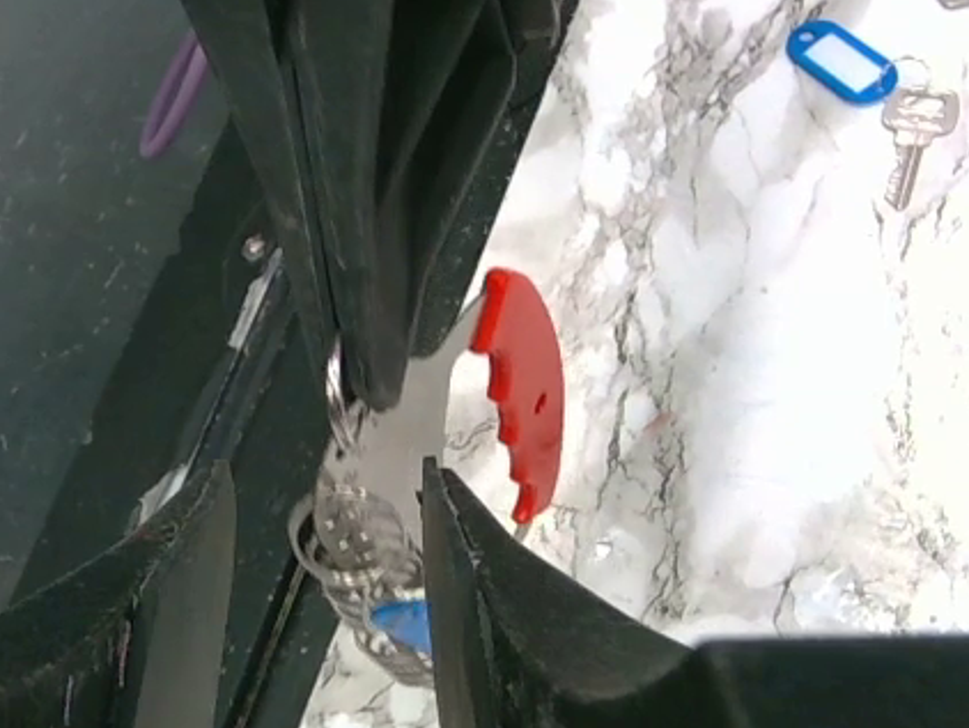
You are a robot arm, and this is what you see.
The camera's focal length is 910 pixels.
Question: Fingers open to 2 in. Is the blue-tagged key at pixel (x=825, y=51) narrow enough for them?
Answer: yes

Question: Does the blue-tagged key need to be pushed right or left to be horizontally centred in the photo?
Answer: left

